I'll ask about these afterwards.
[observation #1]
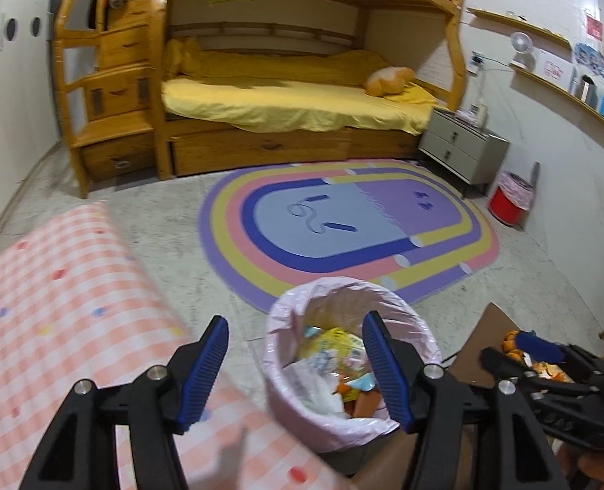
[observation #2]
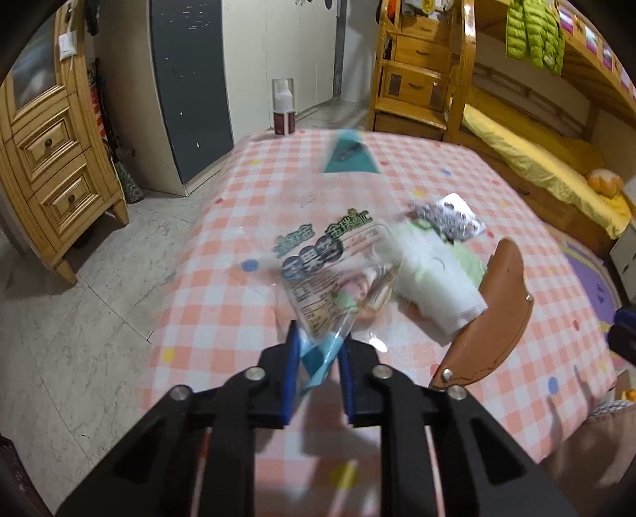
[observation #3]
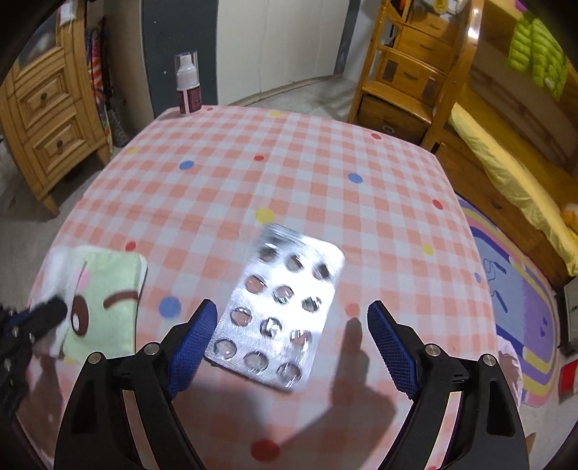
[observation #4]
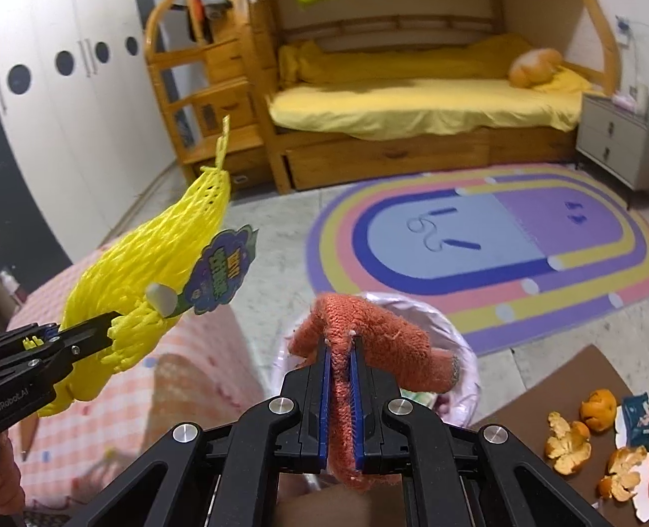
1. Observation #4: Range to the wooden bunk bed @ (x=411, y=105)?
Seen from the camera, the wooden bunk bed @ (x=411, y=105) lies at a depth of 1.13 metres.
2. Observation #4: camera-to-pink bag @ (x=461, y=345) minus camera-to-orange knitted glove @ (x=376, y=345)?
The difference in camera distance, the pink bag @ (x=461, y=345) minus the orange knitted glove @ (x=376, y=345), is 0.24 metres.
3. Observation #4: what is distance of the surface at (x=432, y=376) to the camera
Measured from the camera, the surface at (x=432, y=376) is 0.14 metres away.
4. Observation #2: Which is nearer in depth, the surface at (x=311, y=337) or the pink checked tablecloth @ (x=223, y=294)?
Checking the surface at (x=311, y=337) against the pink checked tablecloth @ (x=223, y=294), the one with less depth is the surface at (x=311, y=337).
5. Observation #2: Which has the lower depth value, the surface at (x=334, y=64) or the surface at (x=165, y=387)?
Comparing how far the surface at (x=334, y=64) and the surface at (x=165, y=387) are from the camera, the nearer is the surface at (x=165, y=387).
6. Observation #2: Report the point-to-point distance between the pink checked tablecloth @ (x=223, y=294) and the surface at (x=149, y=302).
The 3D distance between the pink checked tablecloth @ (x=223, y=294) and the surface at (x=149, y=302) comes to 0.66 metres.
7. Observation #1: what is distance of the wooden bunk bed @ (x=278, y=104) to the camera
Looking through the camera, the wooden bunk bed @ (x=278, y=104) is about 1.11 metres away.
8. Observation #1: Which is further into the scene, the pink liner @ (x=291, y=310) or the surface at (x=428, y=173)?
Between the pink liner @ (x=291, y=310) and the surface at (x=428, y=173), the one lying at greater depth is the surface at (x=428, y=173).
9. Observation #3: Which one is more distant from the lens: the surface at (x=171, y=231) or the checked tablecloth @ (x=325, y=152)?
Of the surface at (x=171, y=231) and the checked tablecloth @ (x=325, y=152), the one farther from the camera is the checked tablecloth @ (x=325, y=152).
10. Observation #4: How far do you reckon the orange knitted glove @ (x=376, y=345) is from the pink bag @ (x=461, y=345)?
The distance of the orange knitted glove @ (x=376, y=345) from the pink bag @ (x=461, y=345) is about 0.30 metres.
